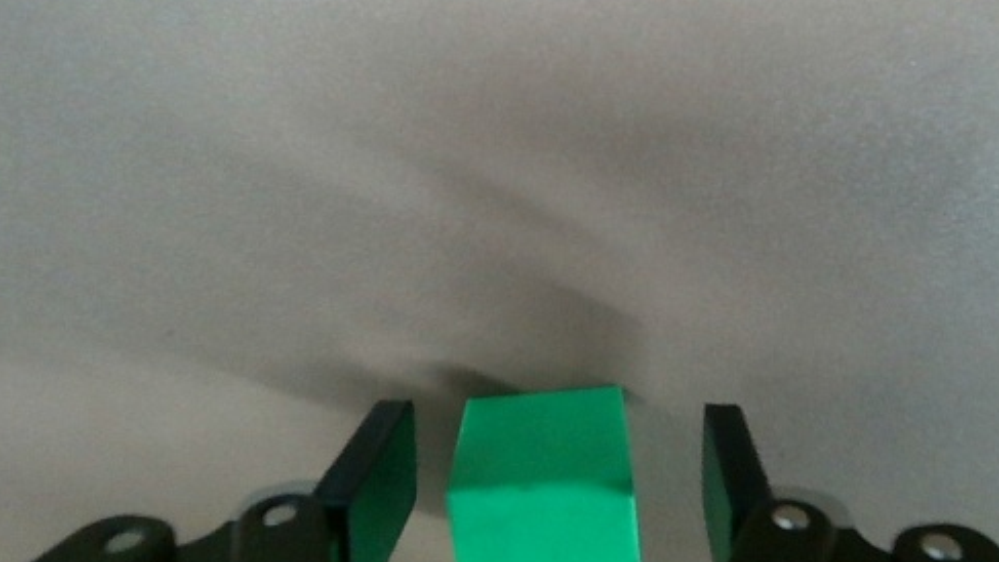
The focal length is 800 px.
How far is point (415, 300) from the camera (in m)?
0.147
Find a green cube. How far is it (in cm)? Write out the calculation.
Location: (540, 499)
Endpoints: (452, 526), (634, 508)
Apparent size = √((634 - 452)² + (526 - 508)²) = 183 px
Real size ≈ 3.1 cm
Distance = focal length · real size / apparent size = 800 · 3.1 / 183 = 13.6 cm
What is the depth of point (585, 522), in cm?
13.3
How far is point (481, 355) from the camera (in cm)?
15.0
